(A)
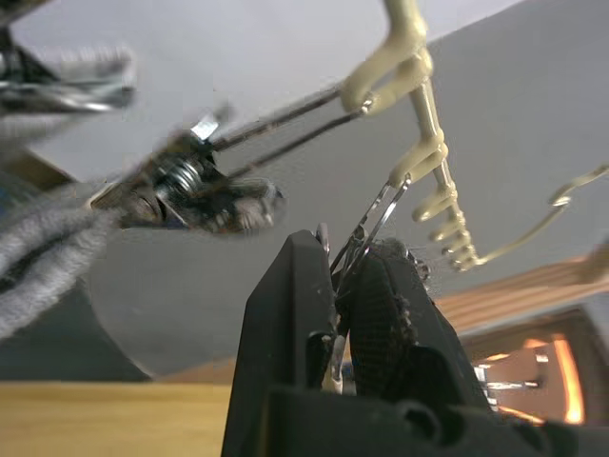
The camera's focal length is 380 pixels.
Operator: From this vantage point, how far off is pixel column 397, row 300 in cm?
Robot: 7.1
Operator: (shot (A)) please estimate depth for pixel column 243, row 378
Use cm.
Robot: 6.5
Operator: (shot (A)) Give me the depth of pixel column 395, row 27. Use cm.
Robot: 11.4
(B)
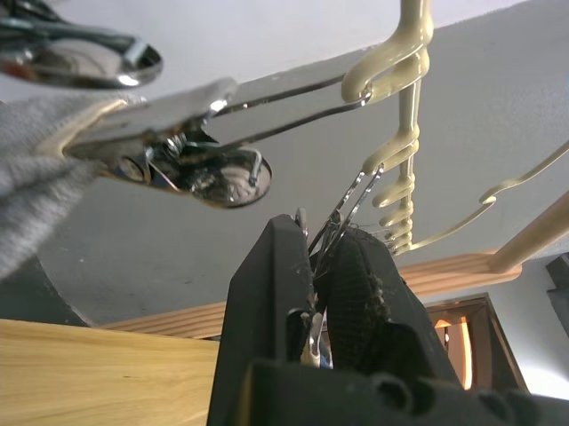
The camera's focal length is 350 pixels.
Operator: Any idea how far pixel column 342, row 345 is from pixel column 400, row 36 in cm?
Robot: 7.5
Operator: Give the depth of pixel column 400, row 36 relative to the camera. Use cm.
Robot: 8.7
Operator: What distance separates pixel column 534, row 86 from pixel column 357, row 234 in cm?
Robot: 74.8
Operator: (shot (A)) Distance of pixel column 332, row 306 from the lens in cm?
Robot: 6.8
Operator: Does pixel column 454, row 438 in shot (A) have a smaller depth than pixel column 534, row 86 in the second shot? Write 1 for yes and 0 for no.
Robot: 1
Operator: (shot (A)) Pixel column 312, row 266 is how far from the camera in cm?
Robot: 7.6
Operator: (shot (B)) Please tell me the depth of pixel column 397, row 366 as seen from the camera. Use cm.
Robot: 6.6
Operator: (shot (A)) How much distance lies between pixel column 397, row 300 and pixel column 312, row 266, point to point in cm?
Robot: 1.8
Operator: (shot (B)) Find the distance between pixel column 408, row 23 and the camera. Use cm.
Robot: 8.5
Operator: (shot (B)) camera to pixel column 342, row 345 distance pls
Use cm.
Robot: 7.4
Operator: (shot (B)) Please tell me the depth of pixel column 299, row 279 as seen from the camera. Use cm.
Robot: 6.8
